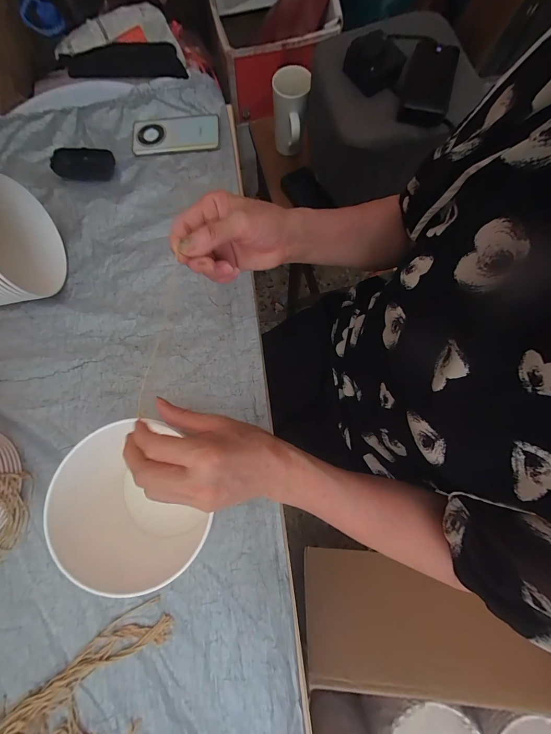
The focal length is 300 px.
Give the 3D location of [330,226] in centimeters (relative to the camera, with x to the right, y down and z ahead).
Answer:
(6.0, -16.1, 35.0)

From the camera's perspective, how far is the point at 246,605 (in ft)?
1.24

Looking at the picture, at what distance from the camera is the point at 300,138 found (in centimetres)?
72.1

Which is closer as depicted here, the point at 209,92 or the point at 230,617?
the point at 230,617

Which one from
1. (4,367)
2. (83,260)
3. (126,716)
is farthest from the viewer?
(83,260)

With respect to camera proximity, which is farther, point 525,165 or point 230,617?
point 230,617

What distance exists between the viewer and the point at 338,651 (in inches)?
22.32

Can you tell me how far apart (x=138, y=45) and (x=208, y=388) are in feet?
3.30

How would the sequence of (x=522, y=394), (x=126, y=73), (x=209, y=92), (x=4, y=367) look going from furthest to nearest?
1. (x=126, y=73)
2. (x=209, y=92)
3. (x=4, y=367)
4. (x=522, y=394)

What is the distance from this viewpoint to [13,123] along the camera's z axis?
1.784 ft

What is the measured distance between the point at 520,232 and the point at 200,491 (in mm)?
300

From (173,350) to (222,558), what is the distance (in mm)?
304

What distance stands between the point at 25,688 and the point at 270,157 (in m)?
1.13

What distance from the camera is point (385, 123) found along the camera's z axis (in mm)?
547

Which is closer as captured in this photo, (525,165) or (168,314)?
(525,165)

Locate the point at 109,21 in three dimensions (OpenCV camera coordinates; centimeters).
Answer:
(-45.9, -94.4, 79.9)

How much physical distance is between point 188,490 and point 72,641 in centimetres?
34.3

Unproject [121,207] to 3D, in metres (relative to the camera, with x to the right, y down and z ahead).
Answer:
(-0.275, -0.281, 0.513)

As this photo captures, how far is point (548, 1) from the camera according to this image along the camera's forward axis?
4.205ft

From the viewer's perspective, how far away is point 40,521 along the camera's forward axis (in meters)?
0.39

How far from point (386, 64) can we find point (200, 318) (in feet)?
1.74

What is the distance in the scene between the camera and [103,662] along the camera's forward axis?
13.96 inches

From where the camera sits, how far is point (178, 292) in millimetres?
483
